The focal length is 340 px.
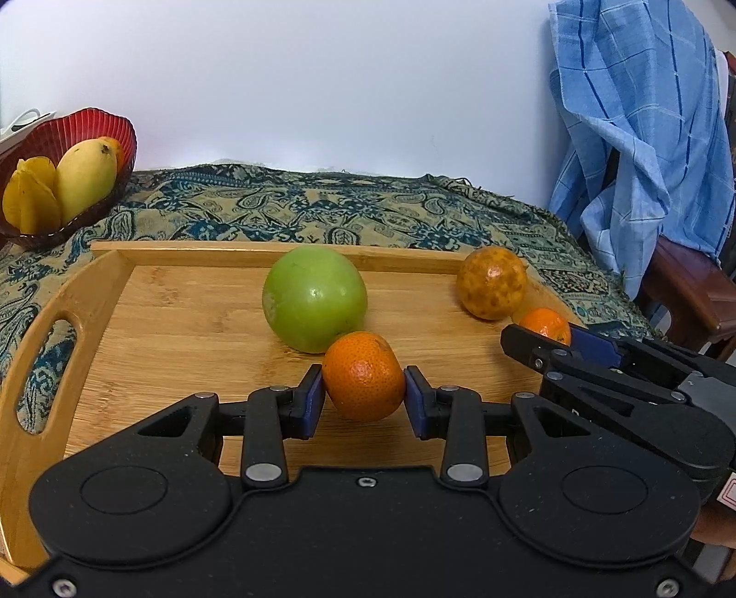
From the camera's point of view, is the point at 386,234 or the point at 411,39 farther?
the point at 411,39

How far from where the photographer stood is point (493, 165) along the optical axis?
2.025 feet

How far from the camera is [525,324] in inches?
7.58

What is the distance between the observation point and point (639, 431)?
3.01 inches

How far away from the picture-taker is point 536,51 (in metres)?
0.468

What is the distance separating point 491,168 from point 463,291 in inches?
19.10

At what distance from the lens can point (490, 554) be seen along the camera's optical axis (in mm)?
39

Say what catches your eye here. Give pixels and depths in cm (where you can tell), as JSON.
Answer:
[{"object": "red bowl", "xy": [75, 132]}, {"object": "wooden tray", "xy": [184, 322], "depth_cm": 20.2}, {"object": "green fruit", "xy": [315, 297], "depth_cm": 17.2}, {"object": "tangerine", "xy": [364, 377], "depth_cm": 13.1}]

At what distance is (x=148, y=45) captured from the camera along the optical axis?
1.162ft

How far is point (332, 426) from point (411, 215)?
284 millimetres

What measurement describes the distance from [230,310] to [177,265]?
0.069 m

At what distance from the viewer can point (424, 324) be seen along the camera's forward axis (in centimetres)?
23.9

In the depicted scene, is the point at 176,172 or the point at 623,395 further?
the point at 176,172

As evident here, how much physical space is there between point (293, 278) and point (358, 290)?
0.035 m

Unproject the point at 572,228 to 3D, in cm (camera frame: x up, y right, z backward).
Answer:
(13.4, 45.4, -64.9)

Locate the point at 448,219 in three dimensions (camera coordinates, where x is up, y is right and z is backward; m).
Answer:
(0.086, 0.101, -0.406)

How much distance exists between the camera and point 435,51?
46.1cm

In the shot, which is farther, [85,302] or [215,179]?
[215,179]
